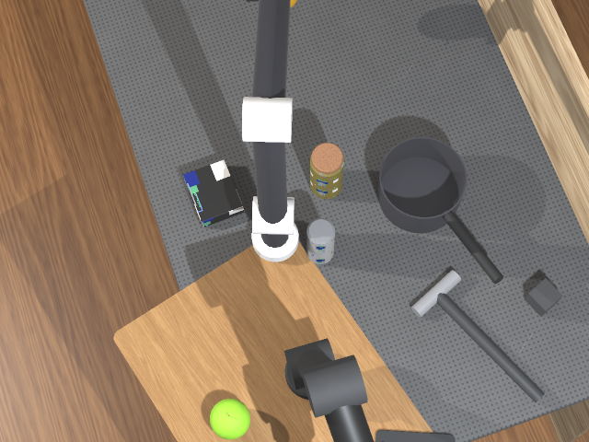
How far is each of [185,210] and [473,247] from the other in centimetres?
57.9

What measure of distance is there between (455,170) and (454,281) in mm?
227

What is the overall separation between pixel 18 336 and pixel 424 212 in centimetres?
132.7

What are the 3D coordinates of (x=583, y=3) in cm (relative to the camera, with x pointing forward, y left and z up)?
(350.5, -84.9, 63.9)

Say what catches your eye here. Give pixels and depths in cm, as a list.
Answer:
- jar (327, 170): 225.8 cm
- block (543, 297): 228.0 cm

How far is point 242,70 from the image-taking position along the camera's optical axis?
98.26 inches

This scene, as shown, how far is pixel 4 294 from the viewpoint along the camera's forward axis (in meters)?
3.235

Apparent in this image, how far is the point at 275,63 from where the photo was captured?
1917 millimetres

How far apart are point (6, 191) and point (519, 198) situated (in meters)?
1.565

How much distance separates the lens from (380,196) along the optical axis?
234.9 centimetres

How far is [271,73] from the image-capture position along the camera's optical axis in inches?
74.99

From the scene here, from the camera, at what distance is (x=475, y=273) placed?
2345mm

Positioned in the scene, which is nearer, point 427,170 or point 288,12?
point 288,12

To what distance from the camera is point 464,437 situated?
88.23 inches

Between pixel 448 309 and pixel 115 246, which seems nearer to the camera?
pixel 448 309

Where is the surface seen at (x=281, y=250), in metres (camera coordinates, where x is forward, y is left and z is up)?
(2.329, 0.026, -0.057)

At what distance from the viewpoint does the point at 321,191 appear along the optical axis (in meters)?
2.358

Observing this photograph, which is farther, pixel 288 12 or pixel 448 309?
pixel 448 309
